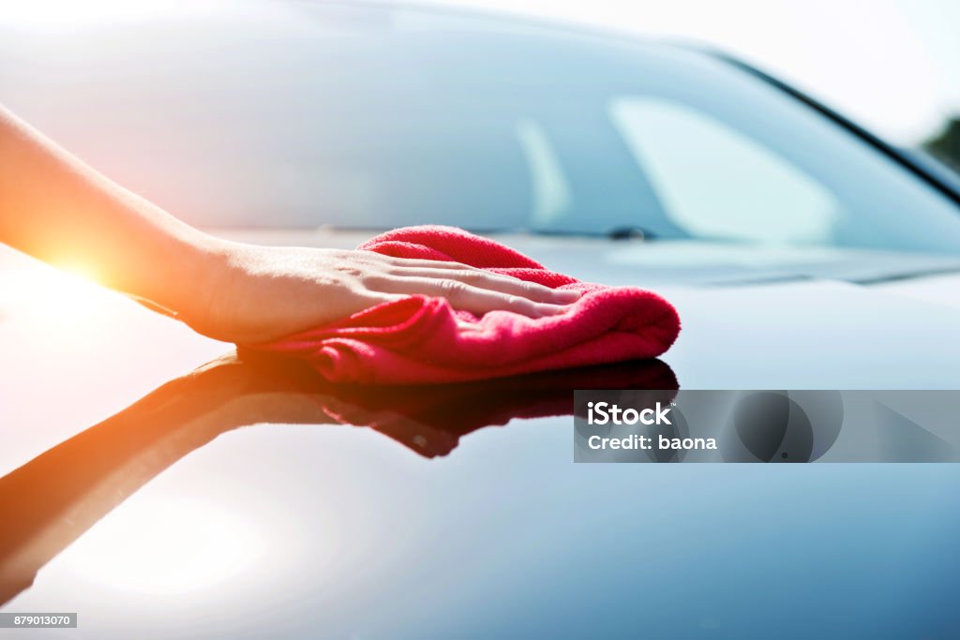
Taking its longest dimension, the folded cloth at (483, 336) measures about 0.200m.
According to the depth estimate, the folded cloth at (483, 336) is 0.622m from the camera.
